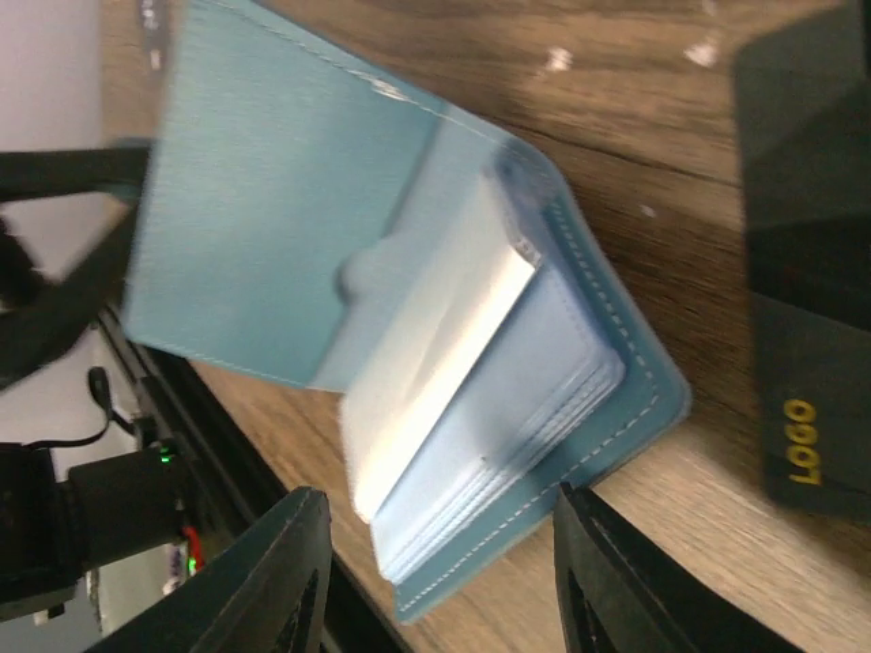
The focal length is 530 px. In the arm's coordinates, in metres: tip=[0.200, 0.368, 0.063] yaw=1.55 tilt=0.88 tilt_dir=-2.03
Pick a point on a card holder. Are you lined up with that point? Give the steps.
Card holder: at (304, 170)
Where the gripper would land if it went straight down: (497, 495)
Gap right in the picture ≈ -0.047 m
Gap up in the picture ≈ 0.067 m
Picture right, in the arm's axes = (cos(yaw), sin(yaw)) = (cos(1.55), sin(1.55)) = (0.021, 1.000)
Picture up, in the arm's axes = (-sin(yaw), cos(yaw)) = (-1.000, 0.021)
Move = gap right × picture right + gap up × picture up = -0.047 × (0.021, 1.000) + 0.067 × (-1.000, 0.021) = (-0.068, -0.046) m
Goal = tip + move = (0.200, 0.368) + (-0.068, -0.046) = (0.132, 0.322) m
Length of the move = √((-0.068)² + (-0.046)²) = 0.082 m
Lined up (within 0.02 m)? 0.082 ≥ 0.02, so no
